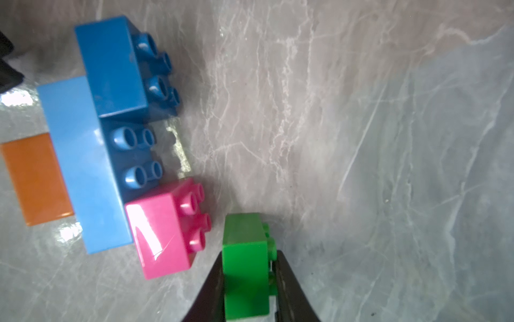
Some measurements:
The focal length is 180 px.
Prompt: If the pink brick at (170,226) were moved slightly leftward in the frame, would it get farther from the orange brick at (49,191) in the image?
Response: no

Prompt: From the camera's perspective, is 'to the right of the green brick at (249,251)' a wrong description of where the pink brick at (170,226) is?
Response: yes

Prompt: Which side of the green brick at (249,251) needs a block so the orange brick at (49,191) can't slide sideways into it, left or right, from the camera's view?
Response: left

